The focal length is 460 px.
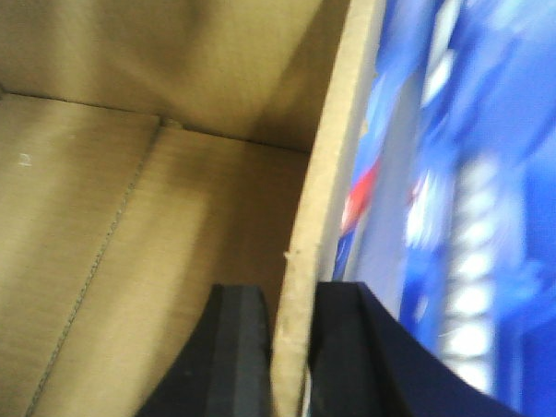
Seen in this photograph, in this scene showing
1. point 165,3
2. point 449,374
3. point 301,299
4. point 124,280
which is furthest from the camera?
point 124,280

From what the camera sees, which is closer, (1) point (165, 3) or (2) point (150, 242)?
(1) point (165, 3)

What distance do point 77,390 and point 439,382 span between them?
0.259 m

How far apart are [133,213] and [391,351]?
28.0 cm

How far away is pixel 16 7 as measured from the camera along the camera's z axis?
27.3 cm

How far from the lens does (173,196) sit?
33.6cm

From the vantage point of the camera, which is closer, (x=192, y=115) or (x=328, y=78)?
(x=328, y=78)

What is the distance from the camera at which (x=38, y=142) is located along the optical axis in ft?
1.155

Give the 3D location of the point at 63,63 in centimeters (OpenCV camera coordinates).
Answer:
(-14.9, -10.1, 31.6)

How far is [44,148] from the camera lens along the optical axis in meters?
0.349

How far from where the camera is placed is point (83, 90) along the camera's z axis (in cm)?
34.1

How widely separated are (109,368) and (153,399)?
0.762 ft

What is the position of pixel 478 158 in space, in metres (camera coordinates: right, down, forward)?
(0.201, -0.051, 0.457)

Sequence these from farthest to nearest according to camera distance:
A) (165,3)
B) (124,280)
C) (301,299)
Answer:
(124,280) → (165,3) → (301,299)

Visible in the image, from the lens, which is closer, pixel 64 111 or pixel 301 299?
pixel 301 299

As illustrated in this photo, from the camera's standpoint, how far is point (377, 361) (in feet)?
0.268

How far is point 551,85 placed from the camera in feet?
1.176

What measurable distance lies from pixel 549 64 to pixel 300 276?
0.332 metres

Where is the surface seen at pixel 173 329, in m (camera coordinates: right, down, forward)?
(-0.064, 0.075, 0.287)

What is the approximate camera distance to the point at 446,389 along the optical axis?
0.072 meters

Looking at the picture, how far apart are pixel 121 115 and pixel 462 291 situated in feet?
1.040

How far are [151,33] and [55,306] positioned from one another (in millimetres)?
184

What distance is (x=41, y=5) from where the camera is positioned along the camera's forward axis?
0.270 meters
